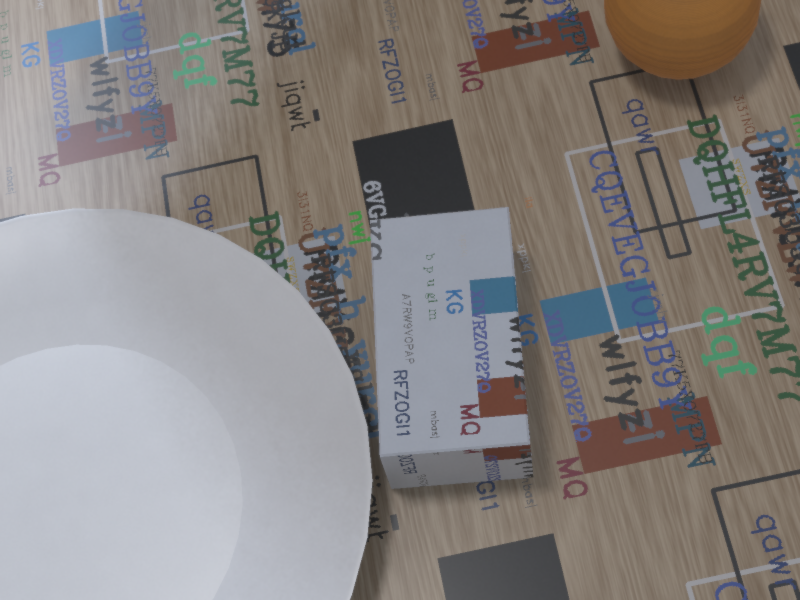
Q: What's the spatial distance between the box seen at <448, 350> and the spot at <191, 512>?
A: 12.2 centimetres
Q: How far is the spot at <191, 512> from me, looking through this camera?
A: 59.2 centimetres
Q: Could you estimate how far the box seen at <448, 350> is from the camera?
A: 57.3 centimetres
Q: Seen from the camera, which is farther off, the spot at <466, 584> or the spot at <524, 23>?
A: The spot at <524, 23>
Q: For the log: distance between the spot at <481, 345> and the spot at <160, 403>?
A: 13.9 centimetres
